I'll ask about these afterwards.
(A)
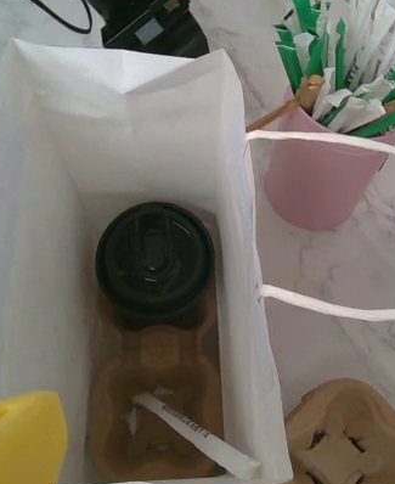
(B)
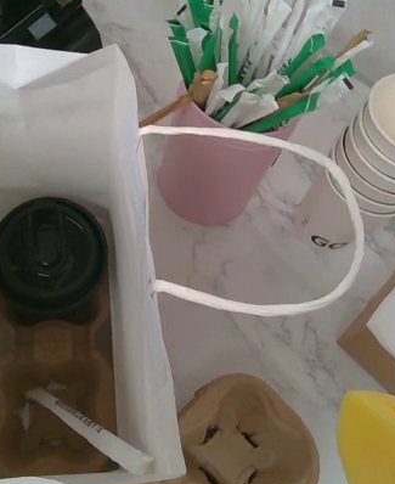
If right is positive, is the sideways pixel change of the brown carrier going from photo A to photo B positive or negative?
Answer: Negative.
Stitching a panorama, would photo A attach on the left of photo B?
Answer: Yes.
